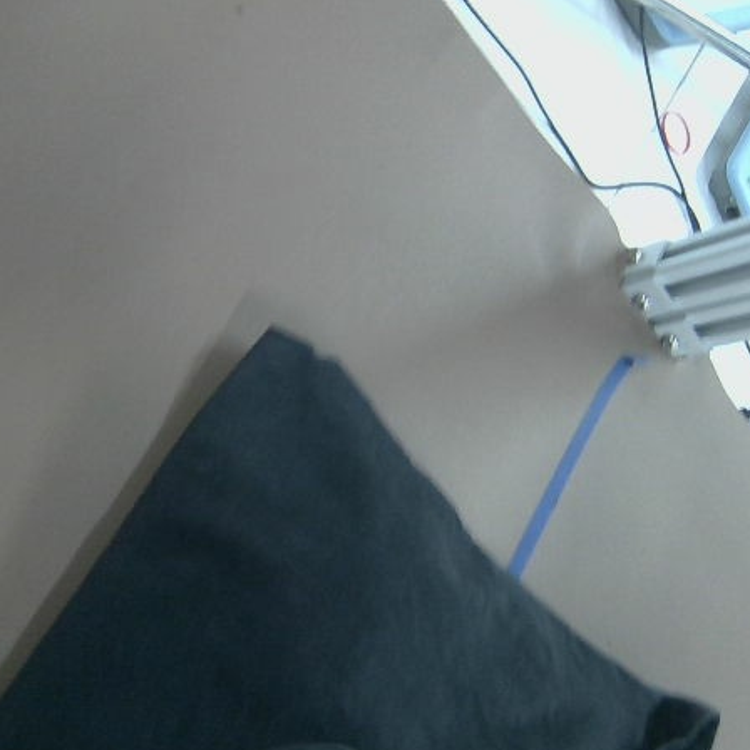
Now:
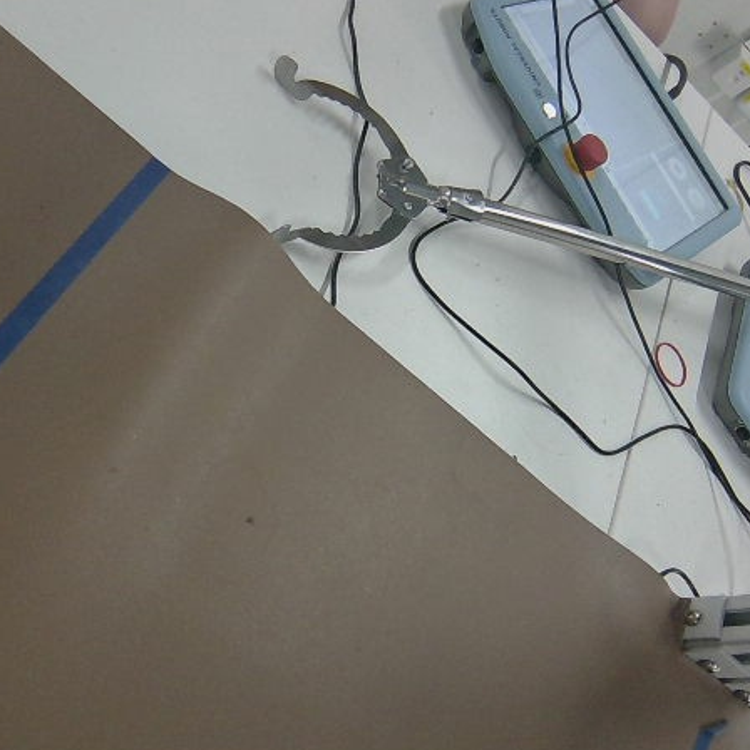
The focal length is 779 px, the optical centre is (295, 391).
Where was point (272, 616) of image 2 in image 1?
[247, 97]
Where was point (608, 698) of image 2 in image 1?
[542, 296]
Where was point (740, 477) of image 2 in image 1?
hidden
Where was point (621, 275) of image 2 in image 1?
[645, 30]
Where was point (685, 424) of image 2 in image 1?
[678, 188]
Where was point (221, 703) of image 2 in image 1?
[191, 143]
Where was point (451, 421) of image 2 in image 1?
[444, 16]
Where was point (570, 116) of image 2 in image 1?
out of view
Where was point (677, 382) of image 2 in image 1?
[679, 150]
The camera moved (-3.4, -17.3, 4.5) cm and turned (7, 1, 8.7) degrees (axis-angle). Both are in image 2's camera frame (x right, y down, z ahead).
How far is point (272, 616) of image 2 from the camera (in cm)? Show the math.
Same point in image 1: (247, 97)
Lens distortion: small
With the camera's turn undone = (247, 97) rotated by (-7, -1, -8.7) degrees = (200, 212)
Disparity in y = 212 - 616 = -404 px
Pixels from centre = 212 - 391 = -179 px
Depth = (focal length * move down - pixels from centre * move ahead) / disparity = (779 * (-17.3) - (-179) * 4.5) / (-404) = (-13476.7 - (-805.5)) / (-404) = -12671.2 / (-404) = 31.4 cm
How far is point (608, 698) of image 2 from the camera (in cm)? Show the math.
Same point in image 1: (542, 296)
Lens distortion: small
With the camera's turn undone = (542, 296) rotated by (-7, -1, -8.7) degrees = (515, 357)
Disparity in y = 357 - 698 = -341 px
Pixels from centre = 357 - 391 = -34 px
Depth = (focal length * move down - pixels from centre * move ahead) / disparity = (779 * (-17.3) - (-34) * 4.5) / (-341) = (-13476.7 - (-153)) / (-341) = -13323.7 / (-341) = 39.1 cm
